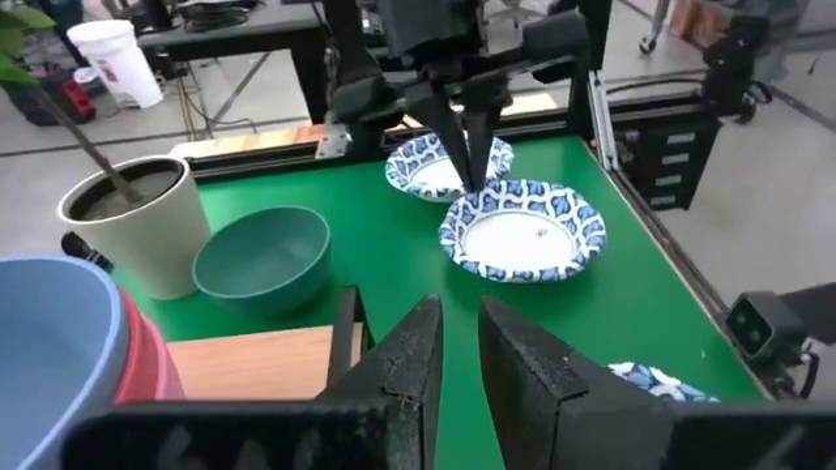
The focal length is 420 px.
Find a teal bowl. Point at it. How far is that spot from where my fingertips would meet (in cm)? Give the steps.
Where the fingertips would meet: pixel (460, 313), depth ≈ 11.0 cm
Teal bowl: pixel (263, 263), depth ≈ 51.6 cm
Ahead = object depth - fingertip depth = 51.6 - 11.0 = 40.6 cm
Right of the fingertips ≈ -20.4 cm
Down from the fingertips ≈ 1.0 cm
Distance = √(ahead² + right² + down²) = √(40.6² + (-20.4)² + 1.0²) = 45.4 cm
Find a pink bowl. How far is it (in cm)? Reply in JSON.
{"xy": [170, 389], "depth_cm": 17.7}
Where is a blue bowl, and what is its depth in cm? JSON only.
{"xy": [62, 312], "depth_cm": 19.7}
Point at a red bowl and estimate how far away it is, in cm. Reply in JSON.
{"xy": [137, 385], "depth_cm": 15.2}
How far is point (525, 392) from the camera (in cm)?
7.0
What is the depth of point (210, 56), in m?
1.027
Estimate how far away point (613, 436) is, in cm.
4.5
